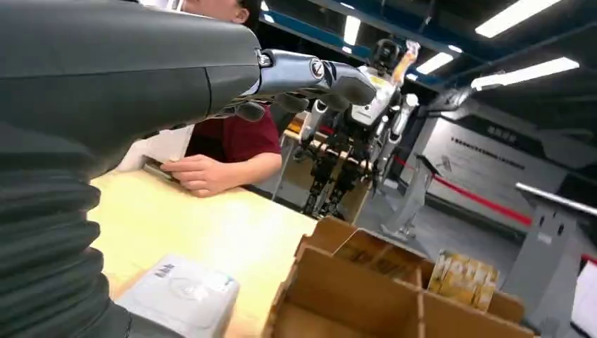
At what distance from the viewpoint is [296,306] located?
0.782 feet

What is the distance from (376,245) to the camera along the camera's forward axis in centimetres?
20.4

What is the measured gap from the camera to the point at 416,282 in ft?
0.761

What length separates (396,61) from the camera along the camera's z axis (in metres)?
2.288

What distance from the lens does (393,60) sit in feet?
7.506
